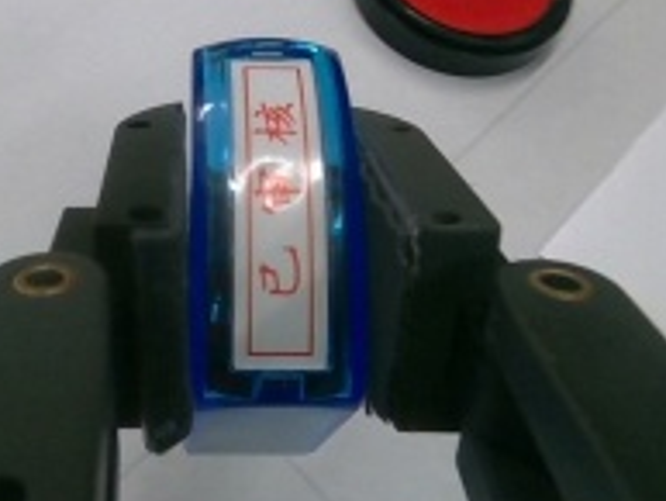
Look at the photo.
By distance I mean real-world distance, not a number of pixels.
Distance, point (39, 361) to point (143, 399)? Round it. Spell it out. -> One inch.
Estimate the true distance between the blue stamp near (270, 250) and point (436, 184). Round it. Spell it out. -> One inch.
Now find how far point (239, 63) is from point (150, 184). Round it. Spell it out. -> One inch.
From the viewpoint of this shot, is point (150, 184) under 2 inches away? -> No.
